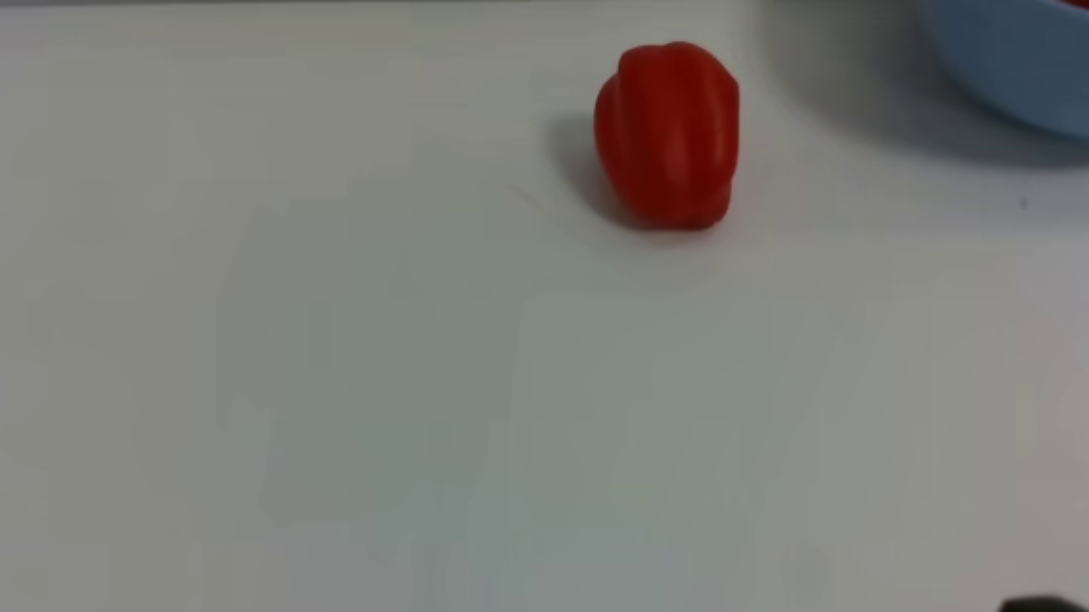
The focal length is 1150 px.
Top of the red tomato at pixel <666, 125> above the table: 6.4 centimeters
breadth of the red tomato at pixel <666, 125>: 6.6 centimeters
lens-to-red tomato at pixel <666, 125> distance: 52.0 centimeters
